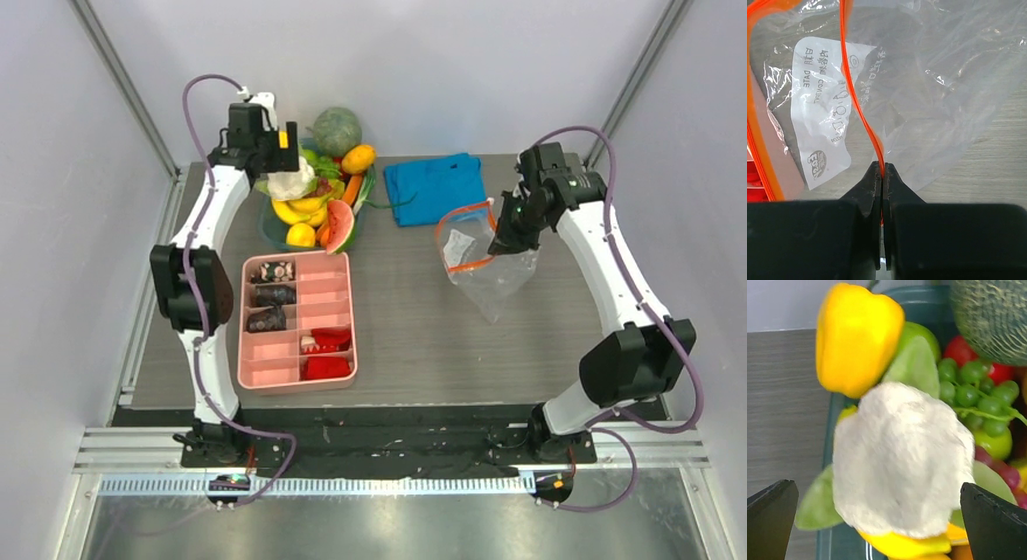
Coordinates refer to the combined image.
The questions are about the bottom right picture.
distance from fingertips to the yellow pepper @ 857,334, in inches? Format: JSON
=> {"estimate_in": 5.1}
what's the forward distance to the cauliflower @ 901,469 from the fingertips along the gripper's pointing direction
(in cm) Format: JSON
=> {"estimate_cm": 2.7}
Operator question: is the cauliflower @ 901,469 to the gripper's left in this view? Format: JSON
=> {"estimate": false}
